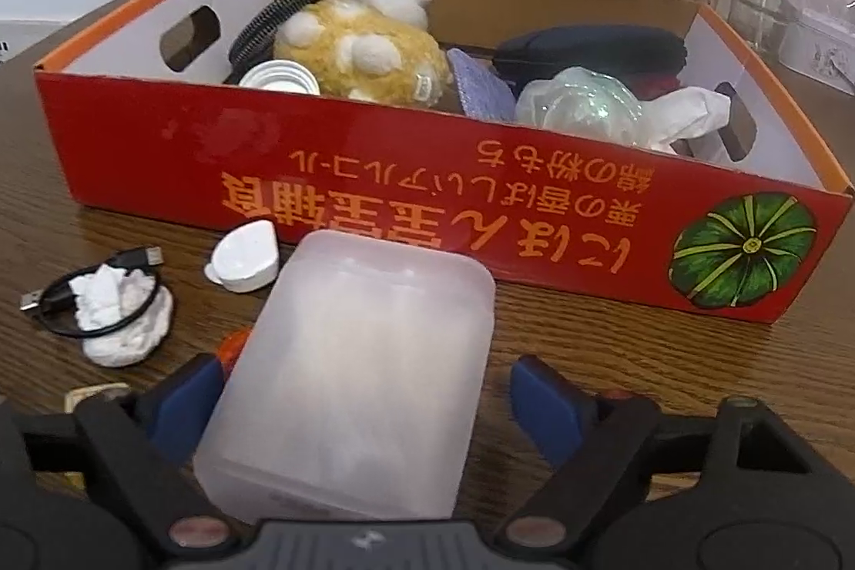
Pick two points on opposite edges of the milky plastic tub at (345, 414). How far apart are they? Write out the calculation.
Physical size ~ 5.5 cm
Edge pixels: (237, 364), (474, 413)
Size in pixels = sqrt((474 - 237)**2 + (413 - 364)**2) = 242 px
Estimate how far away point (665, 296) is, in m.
0.203
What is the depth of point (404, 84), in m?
0.274
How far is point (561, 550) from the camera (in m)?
0.053
